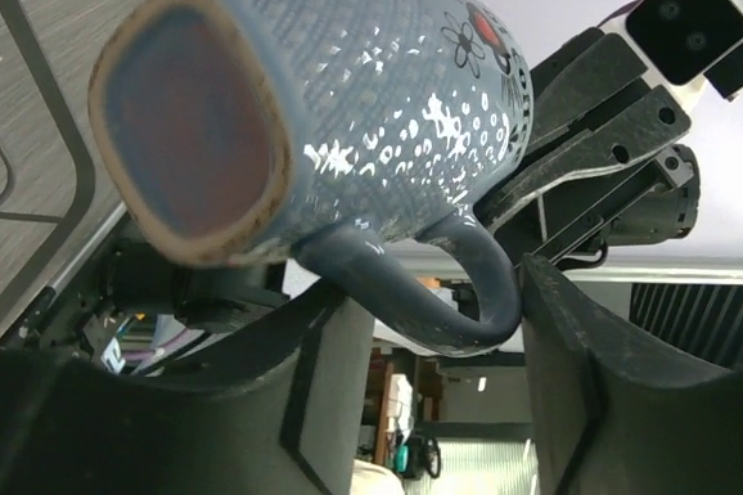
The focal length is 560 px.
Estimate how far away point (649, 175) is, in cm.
24.2
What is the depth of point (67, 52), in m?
0.42
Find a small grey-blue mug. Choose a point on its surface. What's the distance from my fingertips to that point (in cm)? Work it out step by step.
Where the fingertips would meet: pixel (440, 256), depth: about 14.9 cm
Small grey-blue mug: pixel (310, 95), depth: about 9.0 cm
Ahead = object depth - fingertip depth = 9.0 - 14.9 = -5.9 cm
Right of the fingertips: about -2.0 cm
Down from the fingertips: about -3.3 cm
Distance = sqrt(ahead^2 + right^2 + down^2) = sqrt((-5.9)^2 + (-2.0)^2 + (-3.3)^2) = 7.0 cm
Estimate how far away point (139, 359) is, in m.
0.53
